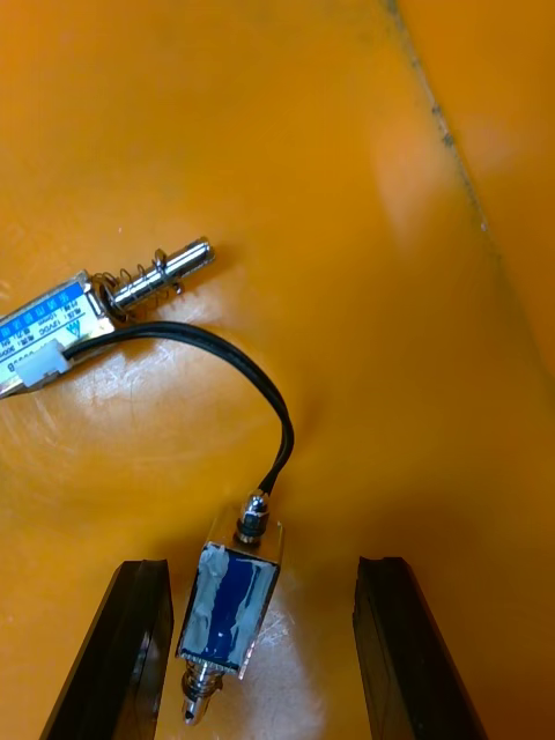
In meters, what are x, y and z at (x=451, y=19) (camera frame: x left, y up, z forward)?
(-0.033, 0.061, 0.080)

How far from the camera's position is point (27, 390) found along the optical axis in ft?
0.315

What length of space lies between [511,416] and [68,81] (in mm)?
121

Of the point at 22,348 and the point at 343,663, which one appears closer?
the point at 22,348

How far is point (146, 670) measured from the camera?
0.259 feet

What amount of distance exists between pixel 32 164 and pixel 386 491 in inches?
4.22

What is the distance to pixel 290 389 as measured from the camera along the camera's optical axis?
3.98 inches

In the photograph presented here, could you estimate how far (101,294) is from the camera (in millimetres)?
87

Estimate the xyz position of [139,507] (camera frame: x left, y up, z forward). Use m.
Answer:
(0.030, -0.035, 0.106)

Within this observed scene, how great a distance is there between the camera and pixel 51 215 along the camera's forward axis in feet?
0.328

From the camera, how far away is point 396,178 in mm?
95

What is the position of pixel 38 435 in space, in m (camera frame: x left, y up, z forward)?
(0.053, -0.018, 0.105)

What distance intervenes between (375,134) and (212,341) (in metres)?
0.056

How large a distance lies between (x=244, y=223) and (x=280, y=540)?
0.068 metres

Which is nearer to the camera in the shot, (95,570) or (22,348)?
(22,348)

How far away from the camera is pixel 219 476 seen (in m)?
0.104

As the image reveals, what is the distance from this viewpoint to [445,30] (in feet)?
0.271

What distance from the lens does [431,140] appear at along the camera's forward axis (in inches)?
3.70

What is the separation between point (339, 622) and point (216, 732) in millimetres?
43
